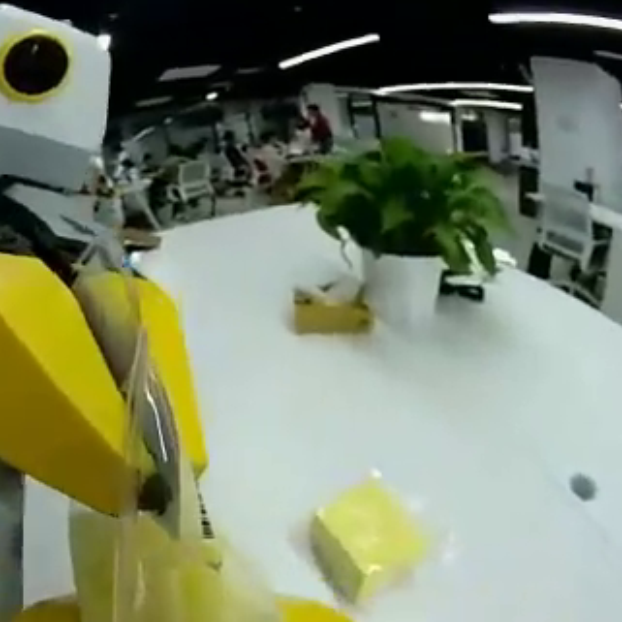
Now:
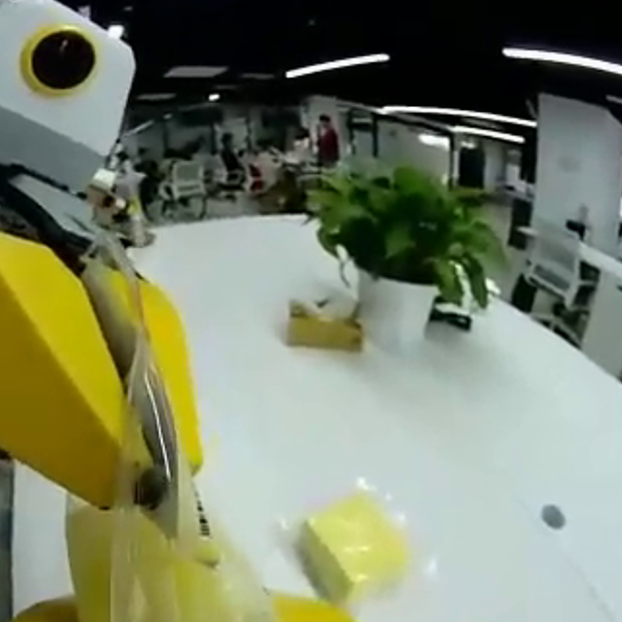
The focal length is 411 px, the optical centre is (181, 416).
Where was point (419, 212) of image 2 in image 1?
[414, 182]
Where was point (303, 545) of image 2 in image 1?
[313, 538]
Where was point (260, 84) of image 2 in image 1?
[253, 77]
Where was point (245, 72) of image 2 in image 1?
[239, 68]
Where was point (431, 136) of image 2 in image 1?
[431, 113]
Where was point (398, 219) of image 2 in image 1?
[392, 192]
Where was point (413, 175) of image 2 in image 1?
[403, 145]
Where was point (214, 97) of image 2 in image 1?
[211, 96]
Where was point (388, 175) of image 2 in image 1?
[378, 148]
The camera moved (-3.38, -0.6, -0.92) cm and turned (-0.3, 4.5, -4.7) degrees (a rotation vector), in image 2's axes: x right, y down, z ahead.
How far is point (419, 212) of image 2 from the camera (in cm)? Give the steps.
Match in image 1: (414, 182)
Lens distortion: too large to triangulate
Depth ≈ 49.8 cm
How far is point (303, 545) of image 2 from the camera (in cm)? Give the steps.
Match in image 1: (313, 538)
Lens distortion: too large to triangulate
Depth ≈ 36.3 cm
